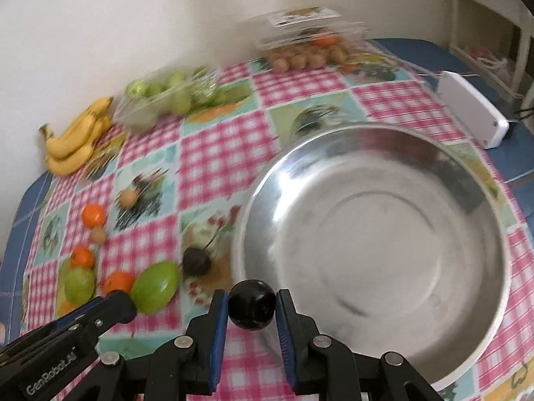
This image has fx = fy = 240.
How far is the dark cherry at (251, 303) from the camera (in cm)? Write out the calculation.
Actual size: about 2.7 cm
Endpoints: (251, 279), (251, 330)
Apparent size = 330 - 279 = 51 px
Depth = focal length * actual size / apparent size = 240 * 2.7 / 51 = 12.7 cm
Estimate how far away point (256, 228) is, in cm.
19.4
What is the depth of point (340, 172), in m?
0.21
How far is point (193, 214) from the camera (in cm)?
24.9
